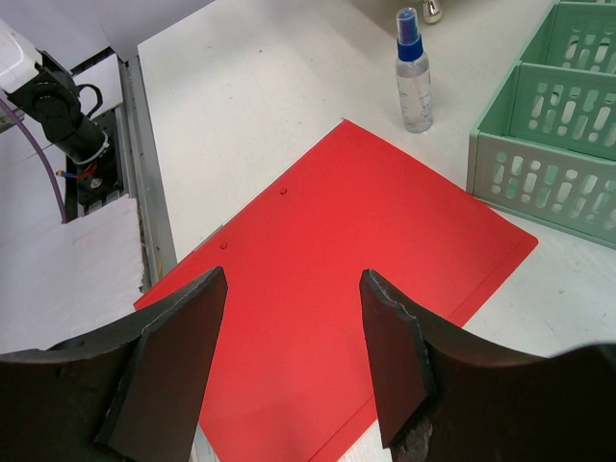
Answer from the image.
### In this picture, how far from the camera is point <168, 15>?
76.6 cm

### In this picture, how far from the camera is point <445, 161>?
38.8 cm

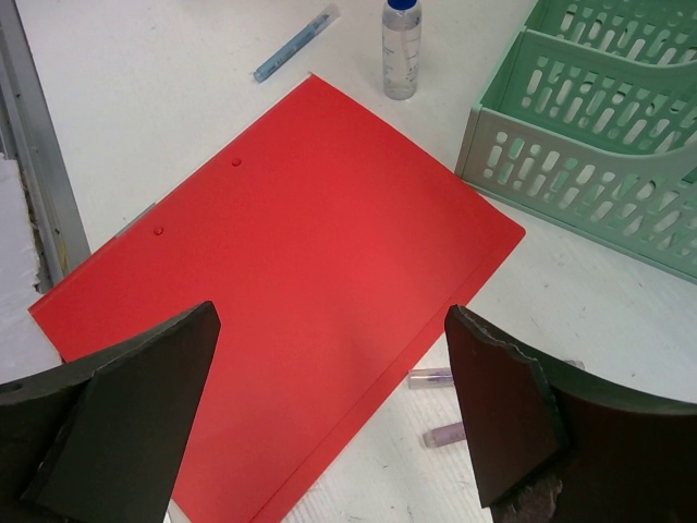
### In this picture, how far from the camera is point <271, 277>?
33.0 cm

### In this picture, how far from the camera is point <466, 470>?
27.7 cm

